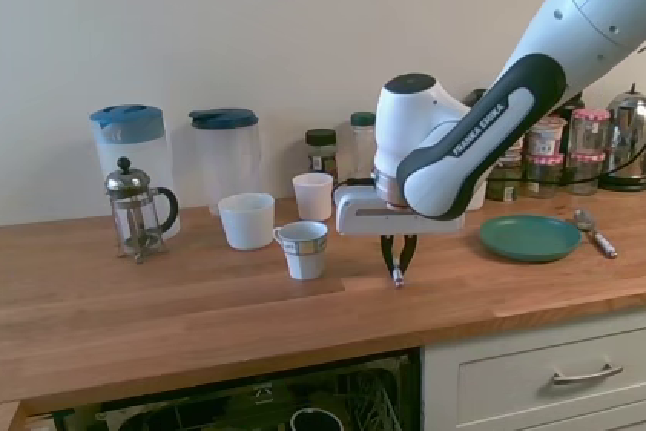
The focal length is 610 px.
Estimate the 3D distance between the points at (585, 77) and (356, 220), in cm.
41.4
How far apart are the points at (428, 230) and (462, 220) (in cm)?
5.6
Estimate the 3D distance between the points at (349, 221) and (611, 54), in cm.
45.4
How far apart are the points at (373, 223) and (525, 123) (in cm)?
34.6
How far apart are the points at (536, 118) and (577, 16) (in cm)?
10.8
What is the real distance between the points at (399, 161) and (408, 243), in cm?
17.9
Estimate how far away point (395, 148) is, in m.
0.830
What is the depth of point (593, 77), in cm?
65.5
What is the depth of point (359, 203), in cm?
91.5
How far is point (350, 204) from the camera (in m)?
0.916
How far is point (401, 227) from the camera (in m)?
0.955
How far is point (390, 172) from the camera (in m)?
0.861
